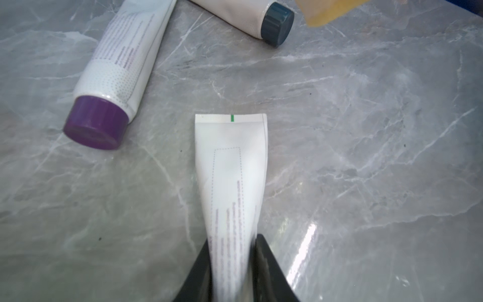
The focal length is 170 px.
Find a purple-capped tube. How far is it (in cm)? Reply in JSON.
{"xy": [117, 72], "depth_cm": 10.8}
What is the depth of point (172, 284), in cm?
8.7
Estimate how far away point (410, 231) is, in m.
0.111
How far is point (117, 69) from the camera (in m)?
0.109
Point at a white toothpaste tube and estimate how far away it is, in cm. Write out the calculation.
Position in the image: (233, 183)
Edges: (202, 208), (261, 207)
Size in pixels = sqrt((261 - 202)^2 + (208 - 207)^2) = 59 px
Real size ≈ 3.3 cm
Distance = focal length * real size / size in pixels = 170 * 3.3 / 59 = 9.5 cm
